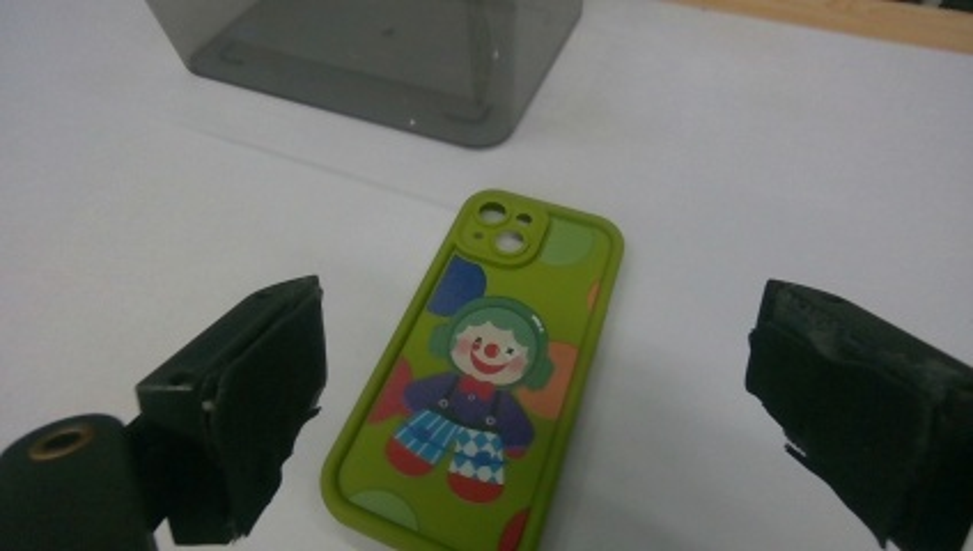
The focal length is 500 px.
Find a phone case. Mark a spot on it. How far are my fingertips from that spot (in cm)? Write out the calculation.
Where the fingertips would meet: pixel (524, 313), depth ≈ 11.2 cm
Phone case: pixel (444, 462), depth ≈ 16.9 cm
Ahead = object depth - fingertip depth = 16.9 - 11.2 = 5.7 cm
Right of the fingertips ≈ -2.3 cm
Down from the fingertips ≈ 5.5 cm
Total distance = √(ahead² + right² + down²) = √(5.7² + (-2.3)² + 5.5²) = 8.2 cm
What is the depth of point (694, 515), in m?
0.168
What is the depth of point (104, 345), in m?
0.209
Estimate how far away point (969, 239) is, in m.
0.227
